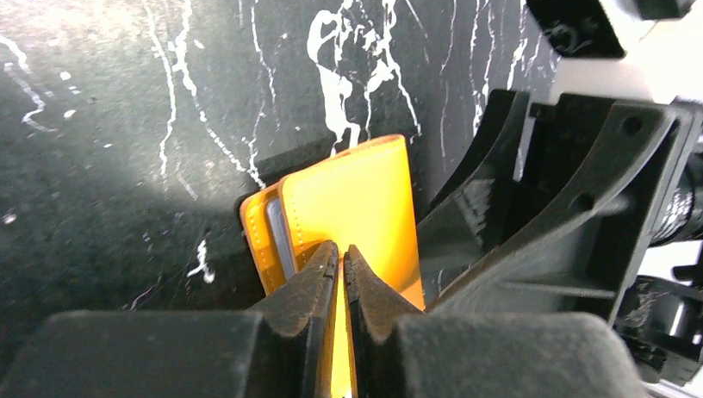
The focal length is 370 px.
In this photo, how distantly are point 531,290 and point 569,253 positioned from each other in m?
0.023

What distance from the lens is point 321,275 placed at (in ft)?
0.352

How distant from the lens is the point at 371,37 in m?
0.167

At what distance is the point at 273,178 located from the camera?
14.3cm

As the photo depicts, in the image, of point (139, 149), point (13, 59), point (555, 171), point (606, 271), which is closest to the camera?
point (13, 59)

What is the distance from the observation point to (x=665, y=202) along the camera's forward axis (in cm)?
14.7

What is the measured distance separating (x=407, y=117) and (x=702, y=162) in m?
0.147

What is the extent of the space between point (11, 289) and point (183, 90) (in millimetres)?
69

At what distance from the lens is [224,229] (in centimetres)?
13.3

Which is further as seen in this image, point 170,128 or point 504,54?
point 504,54

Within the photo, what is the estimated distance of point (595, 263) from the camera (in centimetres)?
16.3

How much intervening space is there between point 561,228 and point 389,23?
116mm

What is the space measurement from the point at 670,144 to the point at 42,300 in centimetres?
20.8

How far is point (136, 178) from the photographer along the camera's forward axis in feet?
0.354

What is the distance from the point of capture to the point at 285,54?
0.137 m

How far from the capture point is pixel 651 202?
0.466 feet

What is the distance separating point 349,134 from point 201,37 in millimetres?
75

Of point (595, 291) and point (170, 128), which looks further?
point (595, 291)

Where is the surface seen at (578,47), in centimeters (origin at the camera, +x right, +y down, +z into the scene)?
(11.1, -7.4, 18.4)

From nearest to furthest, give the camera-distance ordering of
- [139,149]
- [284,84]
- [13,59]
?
[13,59] < [139,149] < [284,84]

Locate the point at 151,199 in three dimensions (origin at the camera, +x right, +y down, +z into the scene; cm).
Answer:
(-6.1, 0.0, 11.2)

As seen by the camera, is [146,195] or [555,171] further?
[555,171]

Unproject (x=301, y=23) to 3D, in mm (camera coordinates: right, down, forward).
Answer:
(-19, -65, 139)
